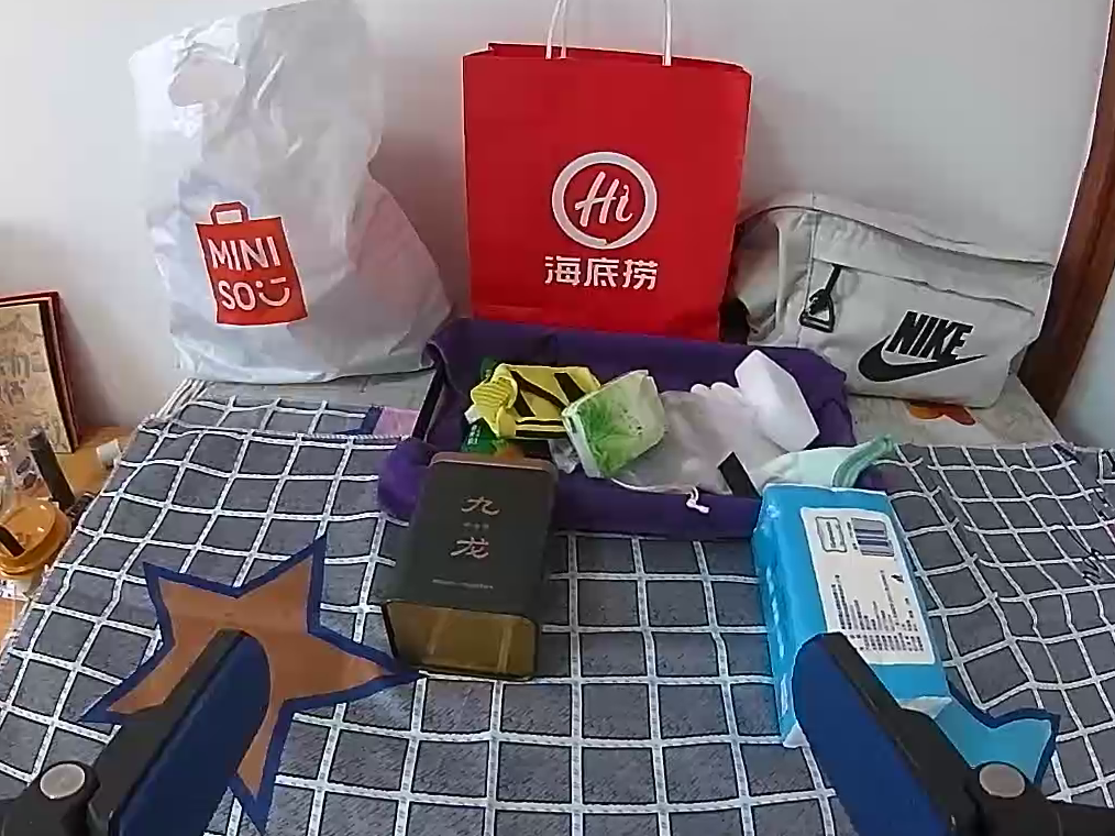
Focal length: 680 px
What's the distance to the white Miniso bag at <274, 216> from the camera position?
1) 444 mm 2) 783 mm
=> 1
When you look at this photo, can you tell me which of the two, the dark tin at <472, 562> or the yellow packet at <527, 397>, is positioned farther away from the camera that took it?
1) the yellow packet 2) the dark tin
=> 1
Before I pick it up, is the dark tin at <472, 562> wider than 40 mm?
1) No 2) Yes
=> 2
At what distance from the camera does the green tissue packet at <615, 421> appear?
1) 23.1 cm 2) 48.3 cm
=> 2
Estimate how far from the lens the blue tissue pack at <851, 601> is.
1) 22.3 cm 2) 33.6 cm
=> 2
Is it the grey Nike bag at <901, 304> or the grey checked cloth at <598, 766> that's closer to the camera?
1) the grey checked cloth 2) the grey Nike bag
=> 1
